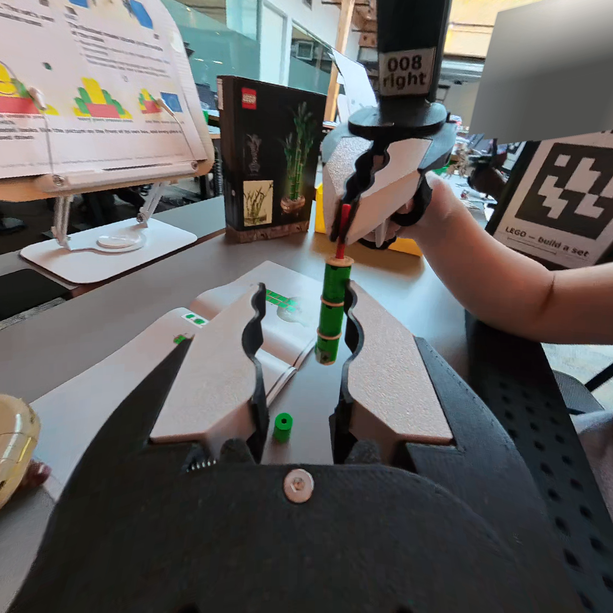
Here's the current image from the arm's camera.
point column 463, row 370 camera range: 33.5cm
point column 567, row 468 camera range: 22.9cm
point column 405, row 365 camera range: 8.2cm
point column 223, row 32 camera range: 427.2cm
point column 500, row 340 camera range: 36.3cm
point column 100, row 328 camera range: 30.6cm
